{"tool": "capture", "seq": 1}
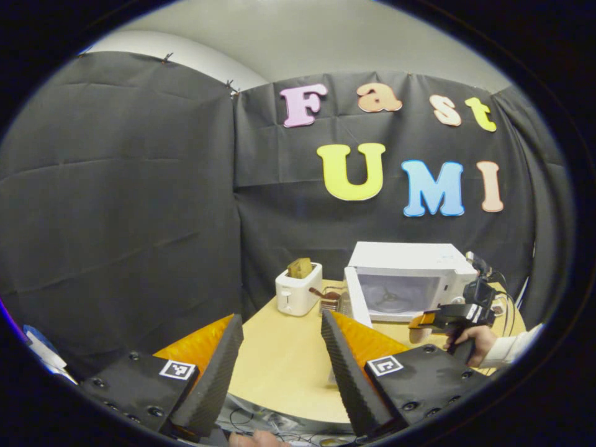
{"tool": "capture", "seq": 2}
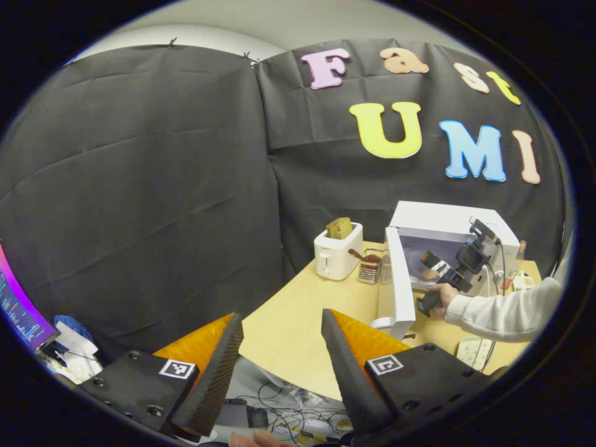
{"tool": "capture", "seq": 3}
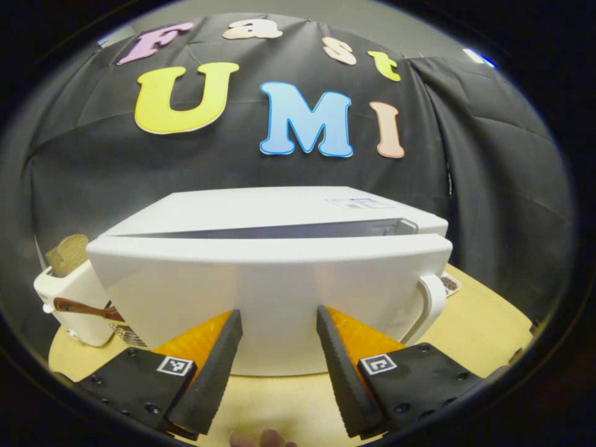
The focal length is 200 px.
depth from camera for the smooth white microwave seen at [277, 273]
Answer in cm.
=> 12.7
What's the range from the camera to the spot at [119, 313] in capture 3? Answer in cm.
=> 12.2
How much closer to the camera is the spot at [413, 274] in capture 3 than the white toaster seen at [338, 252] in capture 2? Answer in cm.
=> 50.9
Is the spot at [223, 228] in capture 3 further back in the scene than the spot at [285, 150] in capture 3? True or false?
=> False
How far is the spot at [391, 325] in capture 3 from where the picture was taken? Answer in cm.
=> 17.4
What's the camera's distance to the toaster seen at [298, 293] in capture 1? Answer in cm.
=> 65.1
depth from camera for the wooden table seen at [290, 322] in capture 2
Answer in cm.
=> 52.4
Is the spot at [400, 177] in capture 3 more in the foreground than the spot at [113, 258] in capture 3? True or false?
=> False
